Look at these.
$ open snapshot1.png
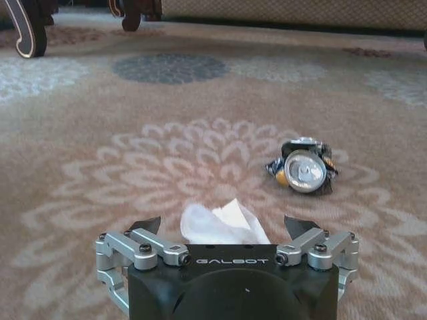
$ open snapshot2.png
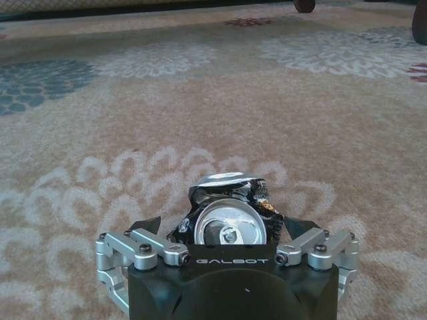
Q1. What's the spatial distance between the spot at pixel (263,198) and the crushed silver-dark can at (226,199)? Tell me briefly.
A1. About 0.03 m.

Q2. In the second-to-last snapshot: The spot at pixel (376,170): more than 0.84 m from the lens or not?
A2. No.

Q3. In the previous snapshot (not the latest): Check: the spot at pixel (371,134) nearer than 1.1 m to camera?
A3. Yes.

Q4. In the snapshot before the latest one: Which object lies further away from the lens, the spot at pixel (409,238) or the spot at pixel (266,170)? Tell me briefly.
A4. Probably the spot at pixel (266,170).

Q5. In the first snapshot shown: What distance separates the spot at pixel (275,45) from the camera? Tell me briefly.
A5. That's 1.19 m.

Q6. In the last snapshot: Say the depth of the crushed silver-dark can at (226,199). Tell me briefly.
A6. About 0.20 m from the camera.

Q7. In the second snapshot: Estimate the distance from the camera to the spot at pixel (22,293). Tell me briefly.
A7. Looks like 0.19 m.

